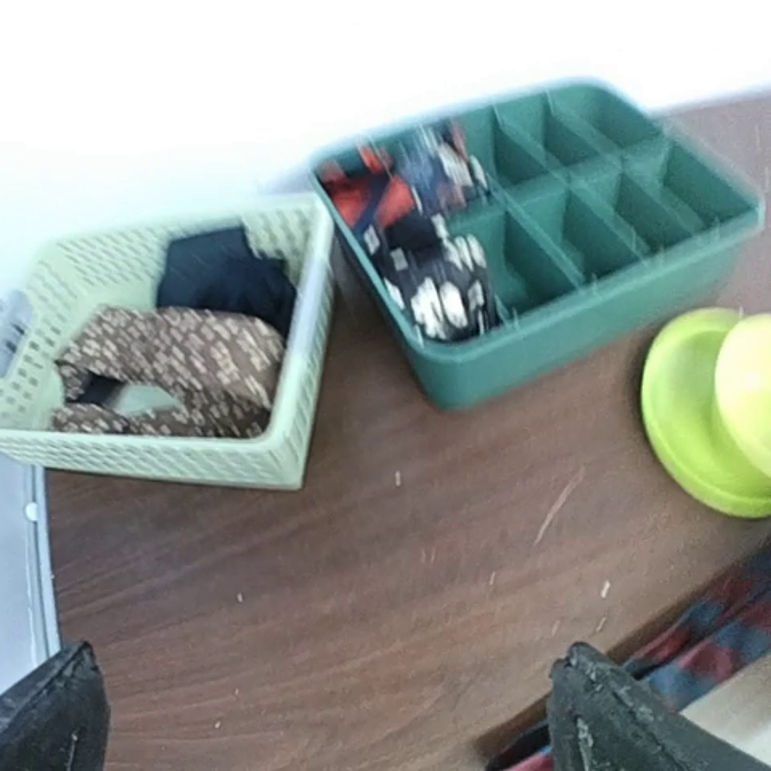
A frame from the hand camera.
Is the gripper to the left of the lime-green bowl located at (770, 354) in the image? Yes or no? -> Yes.
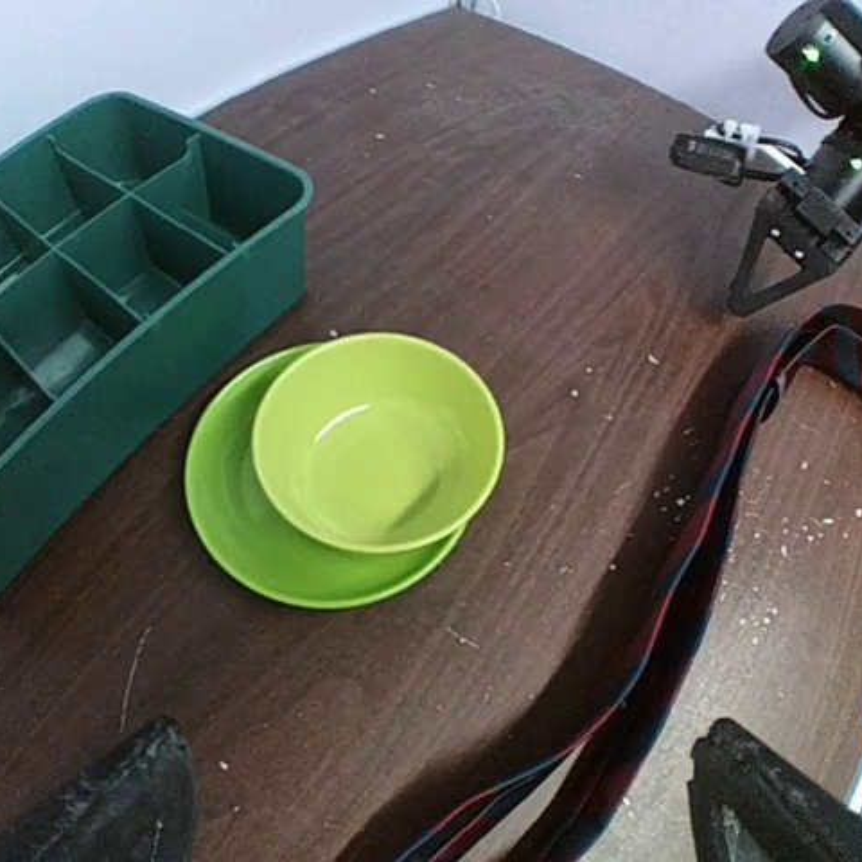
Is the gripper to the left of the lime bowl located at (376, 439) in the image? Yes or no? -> No.
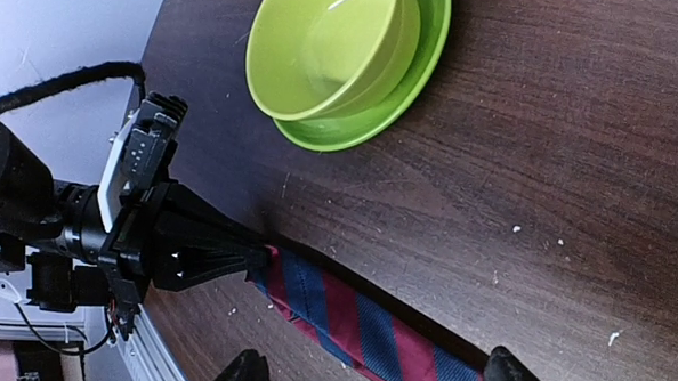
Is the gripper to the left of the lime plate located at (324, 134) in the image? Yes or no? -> No.
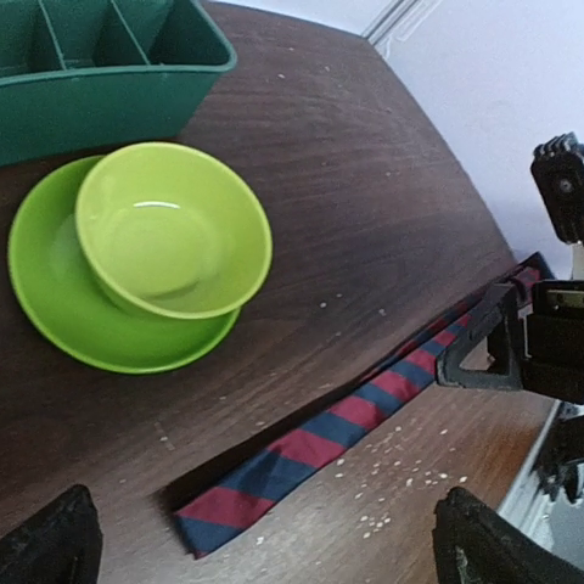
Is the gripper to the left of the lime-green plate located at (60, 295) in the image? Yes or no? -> No.
